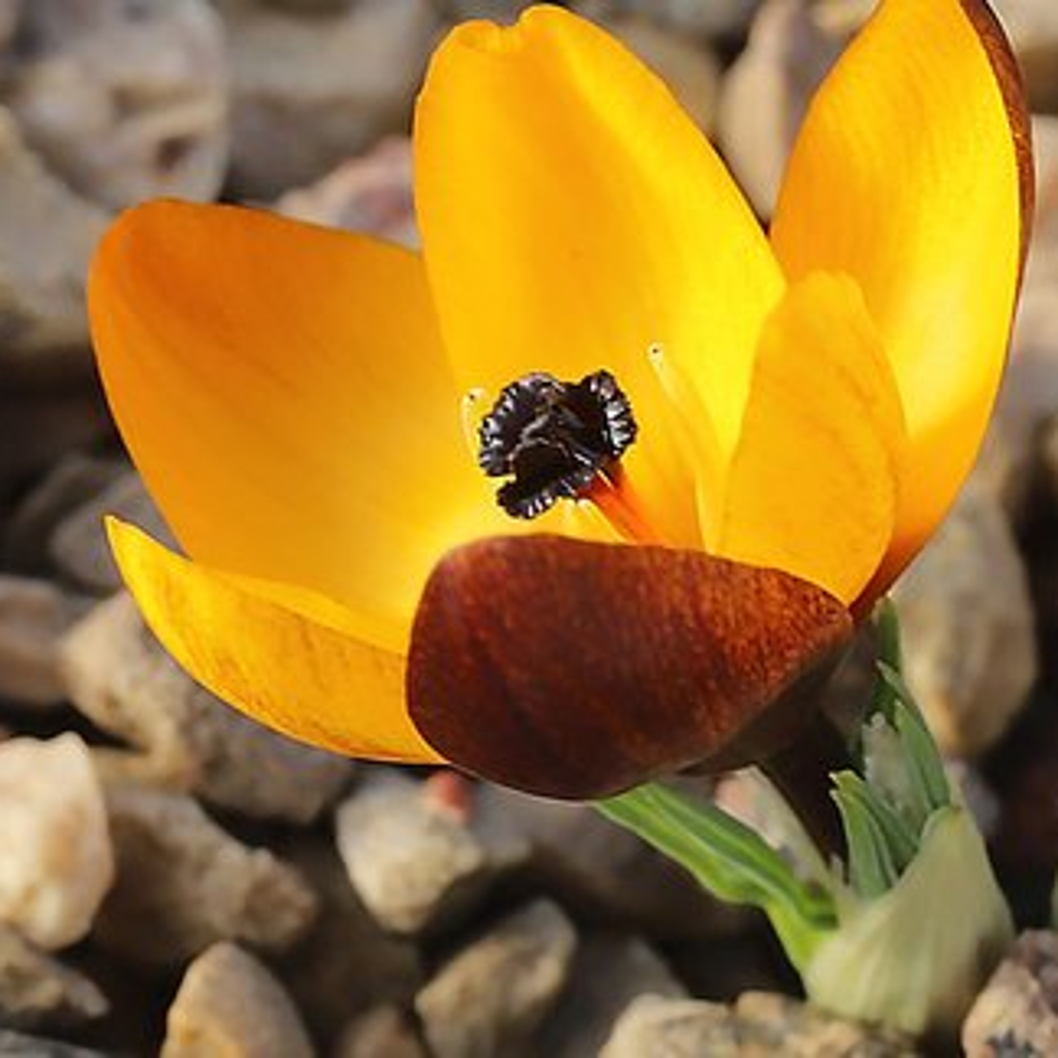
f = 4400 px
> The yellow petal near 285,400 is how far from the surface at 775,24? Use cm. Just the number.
6.8
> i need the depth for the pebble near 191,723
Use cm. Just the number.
23.0
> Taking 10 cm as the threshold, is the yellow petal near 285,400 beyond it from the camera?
Yes
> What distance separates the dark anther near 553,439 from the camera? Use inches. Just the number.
7.4
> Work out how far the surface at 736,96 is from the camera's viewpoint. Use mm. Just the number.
265
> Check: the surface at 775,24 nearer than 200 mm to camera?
No
